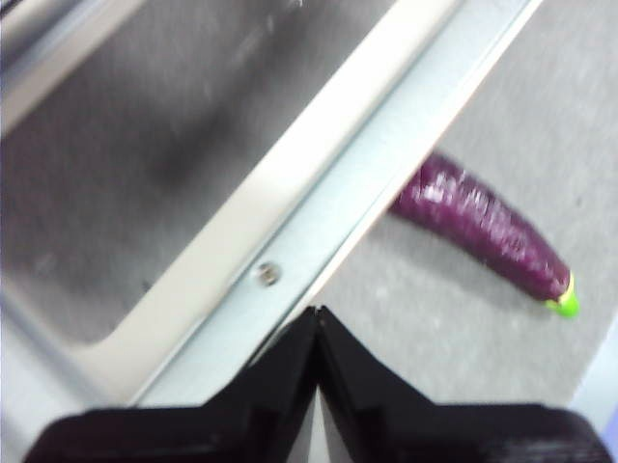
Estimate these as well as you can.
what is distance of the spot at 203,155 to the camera approximately 22.7cm
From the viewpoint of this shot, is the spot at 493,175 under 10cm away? no
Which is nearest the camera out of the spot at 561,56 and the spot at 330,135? the spot at 330,135
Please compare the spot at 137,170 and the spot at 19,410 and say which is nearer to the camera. the spot at 19,410
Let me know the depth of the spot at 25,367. approximately 15.3cm
